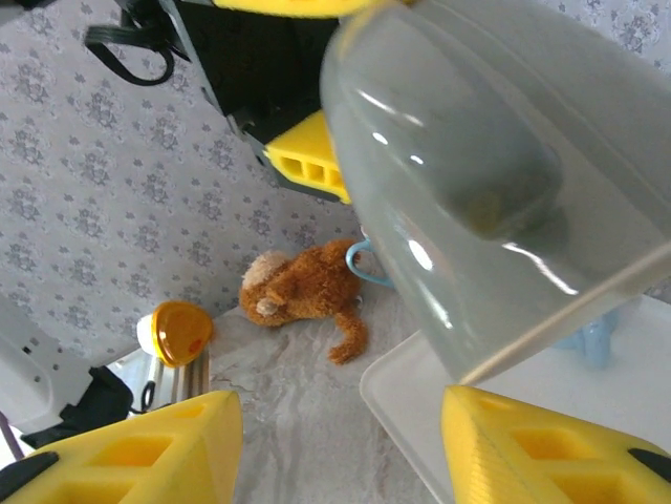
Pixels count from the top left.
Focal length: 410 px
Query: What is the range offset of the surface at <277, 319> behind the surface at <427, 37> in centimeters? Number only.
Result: 48.9
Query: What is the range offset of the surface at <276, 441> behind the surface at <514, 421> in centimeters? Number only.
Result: 36.6
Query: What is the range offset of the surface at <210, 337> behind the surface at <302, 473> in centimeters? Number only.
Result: 25.4
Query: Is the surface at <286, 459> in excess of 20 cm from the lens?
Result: yes
